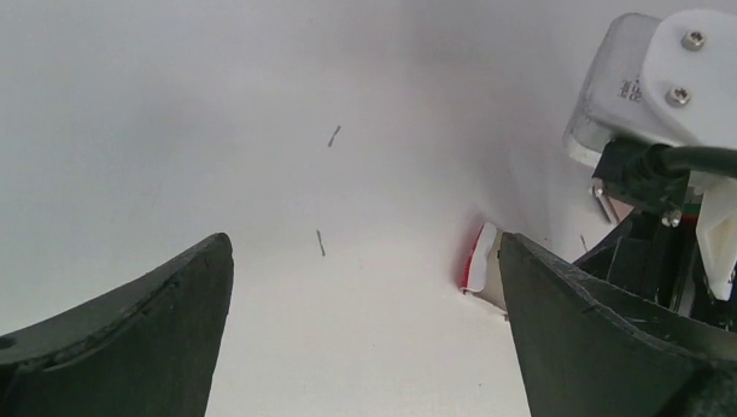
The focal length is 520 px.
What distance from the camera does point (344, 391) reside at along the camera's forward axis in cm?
24.0

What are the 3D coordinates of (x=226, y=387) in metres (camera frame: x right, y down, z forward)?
(-0.059, 0.075, 0.221)

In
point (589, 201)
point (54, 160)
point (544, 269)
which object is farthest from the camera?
point (589, 201)

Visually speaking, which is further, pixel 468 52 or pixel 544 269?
pixel 468 52

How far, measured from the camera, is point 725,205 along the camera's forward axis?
136 mm

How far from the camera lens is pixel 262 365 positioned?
228 mm

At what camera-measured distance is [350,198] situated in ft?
0.84

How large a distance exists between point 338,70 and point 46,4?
5.16 inches

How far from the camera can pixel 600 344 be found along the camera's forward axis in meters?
0.09

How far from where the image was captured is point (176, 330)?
0.11 m

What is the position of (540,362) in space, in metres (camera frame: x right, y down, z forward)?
(0.038, 0.034, 0.115)

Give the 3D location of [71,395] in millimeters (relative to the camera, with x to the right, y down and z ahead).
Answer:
(-40, 25, 70)

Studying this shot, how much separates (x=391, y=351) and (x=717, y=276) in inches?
5.73

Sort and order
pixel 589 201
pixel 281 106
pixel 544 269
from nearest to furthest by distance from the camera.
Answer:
1. pixel 544 269
2. pixel 281 106
3. pixel 589 201

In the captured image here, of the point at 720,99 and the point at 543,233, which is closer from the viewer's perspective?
the point at 720,99

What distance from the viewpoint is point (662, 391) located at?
0.07 metres

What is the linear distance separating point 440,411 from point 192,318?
0.575ft

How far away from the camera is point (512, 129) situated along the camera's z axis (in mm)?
301

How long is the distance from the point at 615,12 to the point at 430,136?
0.611 feet

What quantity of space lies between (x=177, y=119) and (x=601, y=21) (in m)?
0.28

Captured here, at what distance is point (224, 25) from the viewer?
0.801 ft

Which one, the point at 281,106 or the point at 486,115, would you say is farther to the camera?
the point at 486,115

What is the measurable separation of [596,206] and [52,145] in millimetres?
290
